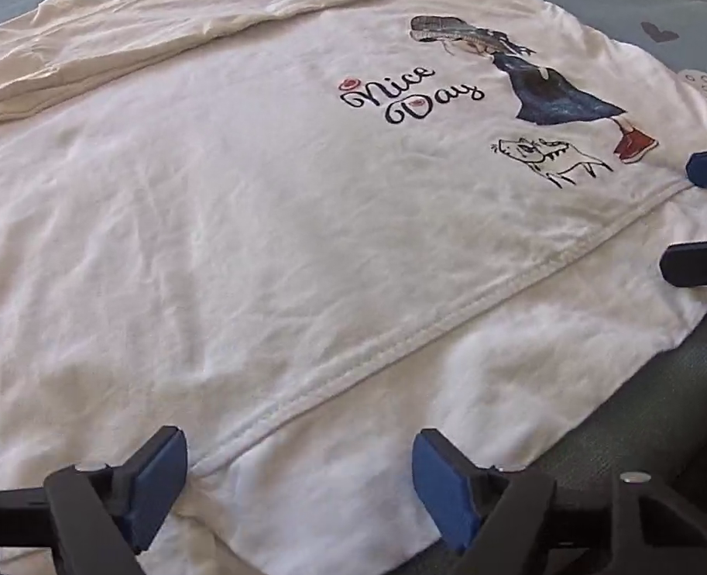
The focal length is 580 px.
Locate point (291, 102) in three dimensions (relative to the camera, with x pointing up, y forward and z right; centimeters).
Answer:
(9.6, 28.8, -3.1)

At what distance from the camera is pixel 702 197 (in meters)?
0.257

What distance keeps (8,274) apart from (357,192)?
147 millimetres

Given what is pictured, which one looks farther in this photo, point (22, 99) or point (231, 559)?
point (22, 99)

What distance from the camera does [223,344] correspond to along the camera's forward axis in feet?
0.606

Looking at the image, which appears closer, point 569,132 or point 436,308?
point 436,308

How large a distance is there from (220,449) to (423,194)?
0.445 feet

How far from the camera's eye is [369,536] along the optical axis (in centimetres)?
14.4

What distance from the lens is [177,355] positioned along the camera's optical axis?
0.181 m

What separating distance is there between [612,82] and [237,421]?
1.028ft

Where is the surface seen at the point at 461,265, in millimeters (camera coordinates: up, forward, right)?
(8, 214, 41)

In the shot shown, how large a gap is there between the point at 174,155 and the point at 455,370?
6.43 inches

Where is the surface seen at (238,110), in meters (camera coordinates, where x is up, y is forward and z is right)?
(0.091, 0.282, -0.057)

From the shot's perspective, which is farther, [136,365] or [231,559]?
[136,365]

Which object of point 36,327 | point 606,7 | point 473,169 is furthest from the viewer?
point 606,7

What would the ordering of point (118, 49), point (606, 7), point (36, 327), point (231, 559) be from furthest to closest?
point (606, 7), point (118, 49), point (36, 327), point (231, 559)

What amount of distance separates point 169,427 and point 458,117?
0.690 feet

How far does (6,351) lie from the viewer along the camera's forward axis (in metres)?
0.176

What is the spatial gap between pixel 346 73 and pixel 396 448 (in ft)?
0.741

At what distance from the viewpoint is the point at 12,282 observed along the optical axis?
199 millimetres

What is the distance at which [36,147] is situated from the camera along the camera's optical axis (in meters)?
0.265

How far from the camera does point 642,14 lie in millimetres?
439

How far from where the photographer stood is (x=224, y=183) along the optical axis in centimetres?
24.1
